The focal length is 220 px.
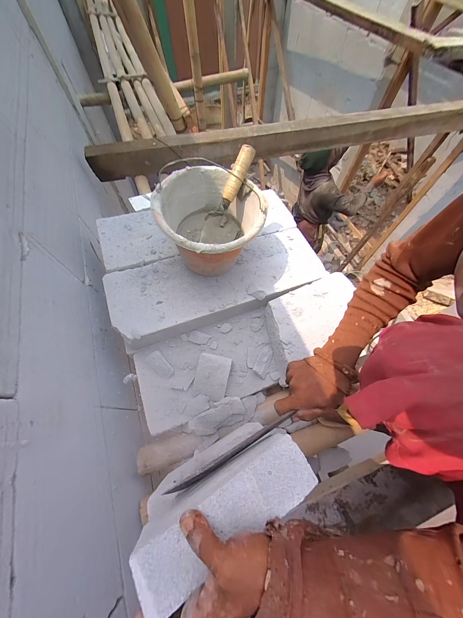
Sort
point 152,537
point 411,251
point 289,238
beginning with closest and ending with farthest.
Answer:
point 152,537 → point 411,251 → point 289,238

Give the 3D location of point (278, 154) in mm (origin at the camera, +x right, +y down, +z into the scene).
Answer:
(231, -764, 1092)

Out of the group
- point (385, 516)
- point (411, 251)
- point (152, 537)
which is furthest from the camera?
point (385, 516)

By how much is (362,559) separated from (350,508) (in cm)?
33.5

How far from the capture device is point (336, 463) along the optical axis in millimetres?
529

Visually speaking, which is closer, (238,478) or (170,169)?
(238,478)

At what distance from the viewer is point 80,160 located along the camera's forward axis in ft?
3.089

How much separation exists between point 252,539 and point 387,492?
45.8cm

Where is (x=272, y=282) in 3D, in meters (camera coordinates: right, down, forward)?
(0.114, -0.074, 0.611)

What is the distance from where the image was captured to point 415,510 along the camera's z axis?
18.01 inches

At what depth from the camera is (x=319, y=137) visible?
1.074 m

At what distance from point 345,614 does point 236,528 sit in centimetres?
10.0

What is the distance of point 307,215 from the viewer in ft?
7.242

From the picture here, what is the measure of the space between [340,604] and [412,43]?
9.389 feet

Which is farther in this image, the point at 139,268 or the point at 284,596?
the point at 139,268

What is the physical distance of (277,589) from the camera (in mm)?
178

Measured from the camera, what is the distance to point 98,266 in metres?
0.699

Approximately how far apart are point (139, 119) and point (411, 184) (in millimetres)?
1855

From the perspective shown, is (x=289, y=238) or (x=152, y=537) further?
(x=289, y=238)

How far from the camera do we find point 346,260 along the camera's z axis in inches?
99.57

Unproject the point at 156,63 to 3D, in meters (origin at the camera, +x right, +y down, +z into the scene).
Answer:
(-0.272, -0.895, 0.807)

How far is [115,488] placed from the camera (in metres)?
0.415

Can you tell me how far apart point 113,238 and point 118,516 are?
0.630 meters
